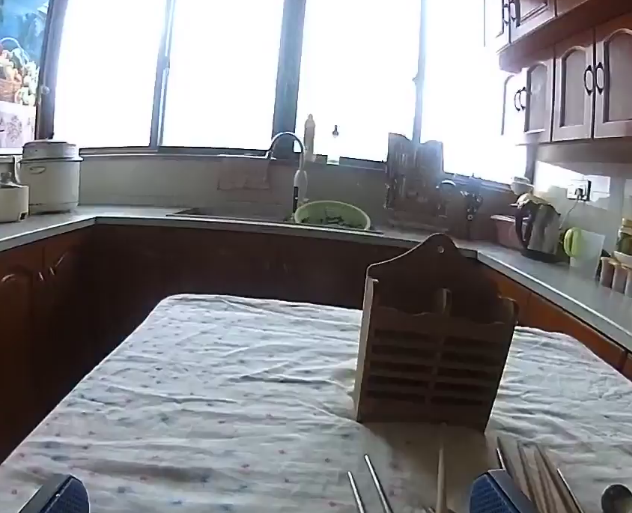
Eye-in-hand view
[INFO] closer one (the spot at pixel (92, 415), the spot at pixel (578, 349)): spot at pixel (92, 415)
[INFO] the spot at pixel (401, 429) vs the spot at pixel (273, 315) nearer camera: spot at pixel (401, 429)
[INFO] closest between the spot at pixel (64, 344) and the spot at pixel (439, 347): spot at pixel (439, 347)
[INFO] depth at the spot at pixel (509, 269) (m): 1.332
